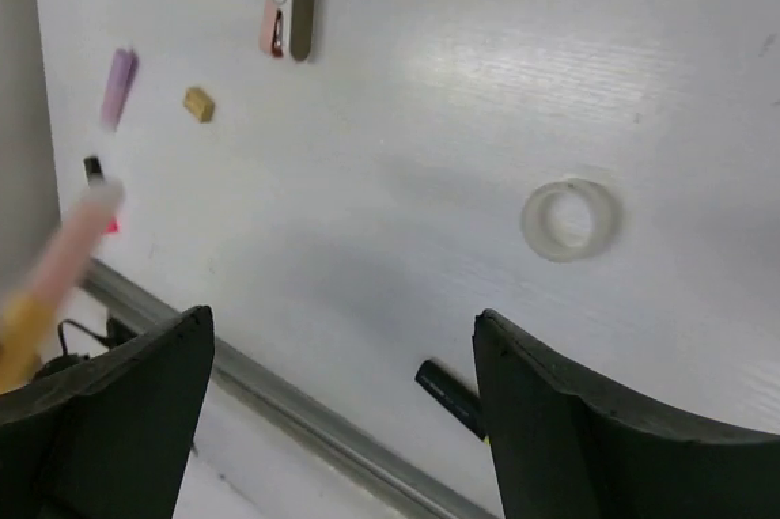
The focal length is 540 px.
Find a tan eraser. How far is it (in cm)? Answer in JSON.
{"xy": [199, 103], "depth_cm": 53.4}
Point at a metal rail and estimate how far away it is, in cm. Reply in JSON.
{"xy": [324, 424], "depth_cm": 55.3}
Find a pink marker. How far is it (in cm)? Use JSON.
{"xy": [118, 86], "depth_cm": 62.1}
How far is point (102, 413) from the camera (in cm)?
8.8
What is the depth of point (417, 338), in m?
0.442
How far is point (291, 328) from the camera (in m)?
0.543
